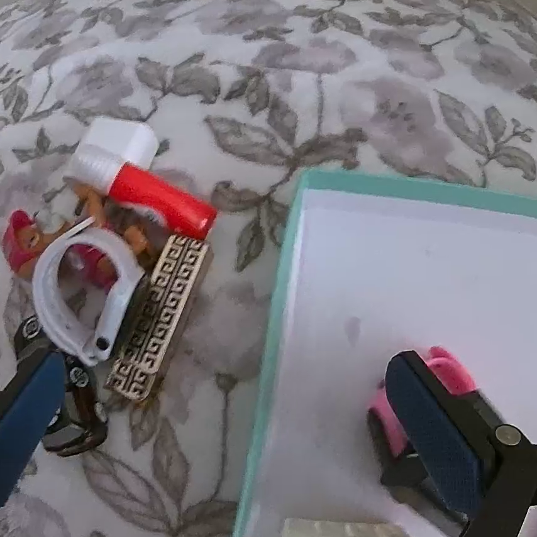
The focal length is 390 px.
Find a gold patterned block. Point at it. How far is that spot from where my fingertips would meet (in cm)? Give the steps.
Where the fingertips would meet: at (225, 345), depth ≈ 12.9 cm
Gold patterned block: at (159, 323), depth ≈ 17.0 cm
Ahead = object depth − fingertip depth = 17.0 − 12.9 = 4.1 cm
Right of the fingertips ≈ -2.9 cm
Down from the fingertips ≈ 0.2 cm
Total distance = √(ahead² + right² + down²) = √(4.1² + (-2.9)² + 0.2²) = 5.0 cm
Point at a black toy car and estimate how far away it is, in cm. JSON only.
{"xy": [73, 417], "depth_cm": 14.5}
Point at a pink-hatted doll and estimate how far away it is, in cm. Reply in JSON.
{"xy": [26, 238], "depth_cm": 18.0}
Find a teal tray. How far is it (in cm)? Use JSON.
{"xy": [499, 197], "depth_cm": 15.4}
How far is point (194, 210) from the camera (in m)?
0.183
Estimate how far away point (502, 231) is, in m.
0.171
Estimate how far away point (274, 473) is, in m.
0.143
